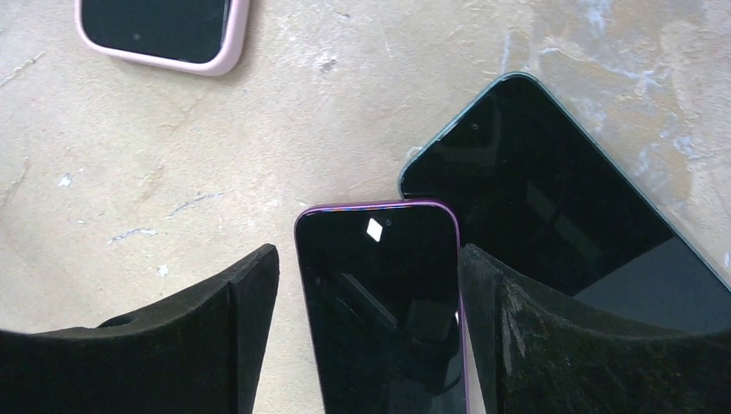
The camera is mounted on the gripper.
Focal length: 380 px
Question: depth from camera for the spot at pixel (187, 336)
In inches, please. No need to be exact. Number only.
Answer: 3

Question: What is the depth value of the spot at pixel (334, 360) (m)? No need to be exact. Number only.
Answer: 0.18

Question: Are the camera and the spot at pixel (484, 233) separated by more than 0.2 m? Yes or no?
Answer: no

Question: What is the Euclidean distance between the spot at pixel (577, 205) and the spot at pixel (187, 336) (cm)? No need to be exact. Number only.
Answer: 14

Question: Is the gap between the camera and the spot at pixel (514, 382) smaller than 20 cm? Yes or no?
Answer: yes

